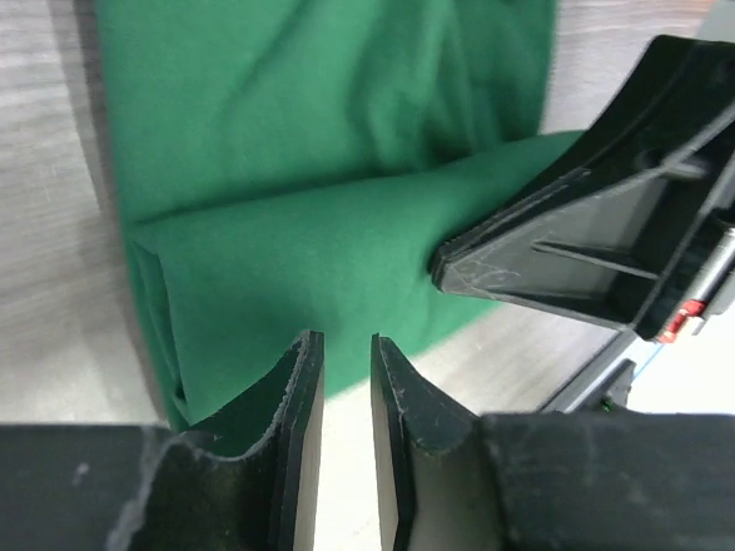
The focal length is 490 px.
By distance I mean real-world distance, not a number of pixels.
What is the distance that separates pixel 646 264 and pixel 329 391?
0.419 feet

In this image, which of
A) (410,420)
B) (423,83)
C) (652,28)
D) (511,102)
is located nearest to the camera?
(410,420)

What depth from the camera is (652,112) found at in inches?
6.92

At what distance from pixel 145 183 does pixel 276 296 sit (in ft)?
0.16

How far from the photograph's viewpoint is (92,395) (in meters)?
0.15

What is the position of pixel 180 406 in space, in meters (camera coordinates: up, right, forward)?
(-0.041, -0.059, 0.153)

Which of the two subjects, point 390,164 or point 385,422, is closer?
point 385,422

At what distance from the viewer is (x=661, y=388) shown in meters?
0.75

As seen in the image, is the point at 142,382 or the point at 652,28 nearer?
the point at 142,382

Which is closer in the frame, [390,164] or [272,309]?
[272,309]

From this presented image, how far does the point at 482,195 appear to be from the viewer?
0.644 feet

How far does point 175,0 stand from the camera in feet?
0.41

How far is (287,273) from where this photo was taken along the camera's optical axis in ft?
0.48

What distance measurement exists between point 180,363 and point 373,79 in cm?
11.6

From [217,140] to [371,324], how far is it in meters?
0.08

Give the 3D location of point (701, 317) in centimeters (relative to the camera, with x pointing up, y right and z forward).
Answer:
(-1.5, 12.3, 18.2)

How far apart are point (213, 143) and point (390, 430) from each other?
0.342ft

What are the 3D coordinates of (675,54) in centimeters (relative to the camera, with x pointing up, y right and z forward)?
(7.8, 10.9, 17.6)

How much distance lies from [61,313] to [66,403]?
29 mm

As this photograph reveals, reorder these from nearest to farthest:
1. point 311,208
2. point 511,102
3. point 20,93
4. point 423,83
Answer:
point 20,93 < point 311,208 < point 423,83 < point 511,102

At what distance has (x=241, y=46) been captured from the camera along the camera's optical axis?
14.2cm

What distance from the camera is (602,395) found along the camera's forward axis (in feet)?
1.72

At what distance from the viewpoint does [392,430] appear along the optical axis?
0.08m
